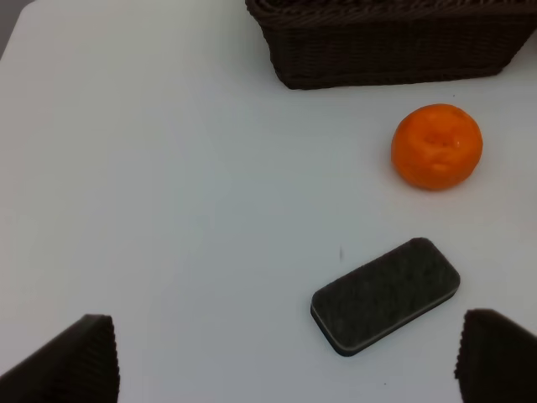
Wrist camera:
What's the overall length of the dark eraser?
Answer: 11.4 cm
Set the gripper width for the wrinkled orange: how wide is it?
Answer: 7.4 cm
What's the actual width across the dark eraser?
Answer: 5.2 cm
